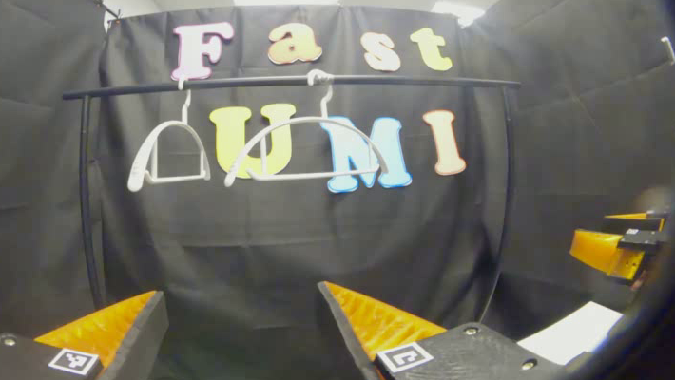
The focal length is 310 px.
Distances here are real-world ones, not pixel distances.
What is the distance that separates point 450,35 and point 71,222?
6.356 ft

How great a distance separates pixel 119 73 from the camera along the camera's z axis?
3.215 feet

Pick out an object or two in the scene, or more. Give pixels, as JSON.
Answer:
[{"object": "black rail", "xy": [287, 81]}, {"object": "white sheet", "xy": [573, 332]}]

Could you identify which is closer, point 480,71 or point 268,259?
point 268,259

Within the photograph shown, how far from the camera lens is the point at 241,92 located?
105.1cm

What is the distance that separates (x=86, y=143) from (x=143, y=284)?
2.407 feet

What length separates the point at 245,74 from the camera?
41.99 inches

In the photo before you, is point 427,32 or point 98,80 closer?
point 98,80

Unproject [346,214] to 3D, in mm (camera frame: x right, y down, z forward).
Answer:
(34, 93, 1033)

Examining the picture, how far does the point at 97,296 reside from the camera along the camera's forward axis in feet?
1.523

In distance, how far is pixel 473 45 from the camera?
1.277m

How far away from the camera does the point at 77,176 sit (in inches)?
34.47

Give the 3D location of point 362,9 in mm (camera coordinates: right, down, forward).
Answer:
(189, -914, 1194)

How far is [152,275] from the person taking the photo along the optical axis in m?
0.920

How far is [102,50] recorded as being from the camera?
3.218ft

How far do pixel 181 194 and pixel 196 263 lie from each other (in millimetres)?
289

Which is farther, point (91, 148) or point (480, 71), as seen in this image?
point (480, 71)

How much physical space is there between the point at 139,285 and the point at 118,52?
1.191 metres
